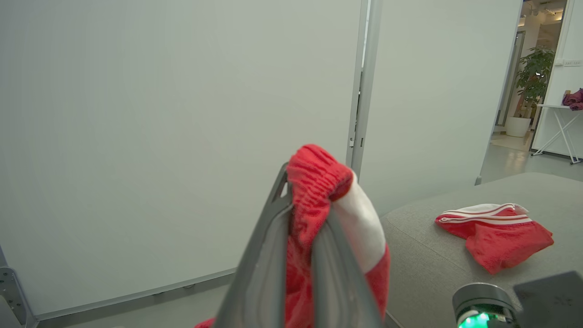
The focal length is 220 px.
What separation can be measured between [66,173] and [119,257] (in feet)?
0.835

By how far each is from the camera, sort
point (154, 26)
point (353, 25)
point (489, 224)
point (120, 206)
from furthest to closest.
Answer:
point (353, 25)
point (120, 206)
point (154, 26)
point (489, 224)

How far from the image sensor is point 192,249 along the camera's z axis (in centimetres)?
66.1

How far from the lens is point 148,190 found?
22.33 inches

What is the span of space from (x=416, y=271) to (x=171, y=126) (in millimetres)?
677

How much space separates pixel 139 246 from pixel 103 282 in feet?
0.448

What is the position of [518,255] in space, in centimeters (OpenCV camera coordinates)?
(39.7, 17.4, 36.8)

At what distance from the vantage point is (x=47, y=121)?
441 millimetres

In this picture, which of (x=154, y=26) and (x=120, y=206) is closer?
(x=154, y=26)

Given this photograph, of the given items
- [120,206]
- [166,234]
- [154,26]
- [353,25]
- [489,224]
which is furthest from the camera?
[353,25]

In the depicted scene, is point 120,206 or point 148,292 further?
point 148,292

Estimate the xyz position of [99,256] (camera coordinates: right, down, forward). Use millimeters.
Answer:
(-502, 261, 553)

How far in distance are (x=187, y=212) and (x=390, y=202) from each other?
0.852 m

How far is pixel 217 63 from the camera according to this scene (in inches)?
22.00

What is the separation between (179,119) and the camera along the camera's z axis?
55.6cm

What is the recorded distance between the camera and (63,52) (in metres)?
0.421

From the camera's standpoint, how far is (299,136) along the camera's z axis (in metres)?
0.727

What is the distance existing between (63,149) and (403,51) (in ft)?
3.466

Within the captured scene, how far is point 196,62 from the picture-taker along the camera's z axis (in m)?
0.538

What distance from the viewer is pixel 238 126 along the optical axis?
0.628m

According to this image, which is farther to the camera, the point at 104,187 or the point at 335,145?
the point at 335,145

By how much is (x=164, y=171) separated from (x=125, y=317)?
1.544 feet

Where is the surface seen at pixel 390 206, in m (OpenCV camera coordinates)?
(0.456, 0.234, 1.029)
